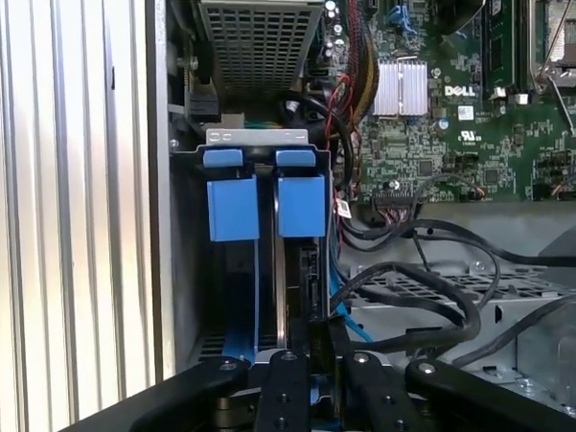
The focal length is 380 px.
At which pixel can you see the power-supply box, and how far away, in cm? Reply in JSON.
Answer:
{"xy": [258, 41], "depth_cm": 19.0}

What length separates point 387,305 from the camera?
9.18 inches

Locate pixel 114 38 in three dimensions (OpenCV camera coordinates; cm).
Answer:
(-14.0, -14.3, 30.3)

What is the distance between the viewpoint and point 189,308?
198 mm

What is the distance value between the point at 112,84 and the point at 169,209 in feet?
0.68

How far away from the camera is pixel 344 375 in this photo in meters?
0.11

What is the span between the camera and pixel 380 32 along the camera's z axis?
1.004 feet

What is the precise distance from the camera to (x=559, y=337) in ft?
0.67

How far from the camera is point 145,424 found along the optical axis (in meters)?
0.08

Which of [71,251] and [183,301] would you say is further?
[71,251]

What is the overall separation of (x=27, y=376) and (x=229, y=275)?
0.18m

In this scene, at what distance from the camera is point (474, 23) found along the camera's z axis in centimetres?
31.4

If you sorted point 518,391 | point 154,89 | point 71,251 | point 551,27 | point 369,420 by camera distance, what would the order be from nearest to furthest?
point 369,420, point 154,89, point 518,391, point 71,251, point 551,27

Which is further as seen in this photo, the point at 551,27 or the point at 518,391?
the point at 551,27

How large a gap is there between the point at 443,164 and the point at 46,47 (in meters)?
0.33

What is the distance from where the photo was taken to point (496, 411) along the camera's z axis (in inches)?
3.11

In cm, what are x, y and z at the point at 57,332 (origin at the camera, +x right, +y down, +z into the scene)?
(-18.4, 9.3, 29.7)

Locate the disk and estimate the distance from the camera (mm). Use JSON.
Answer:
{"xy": [301, 214], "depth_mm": 166}

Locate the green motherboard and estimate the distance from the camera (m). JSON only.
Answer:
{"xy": [459, 106], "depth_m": 0.315}

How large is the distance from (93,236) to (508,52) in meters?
0.36
